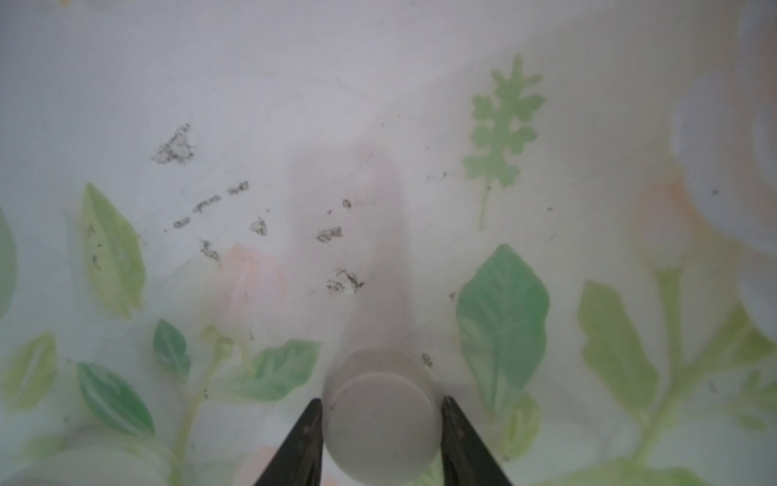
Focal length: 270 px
what sideways move puts the gripper in line with the white bottle cap at pixel 380,425? -> 0.1 centimeters left.
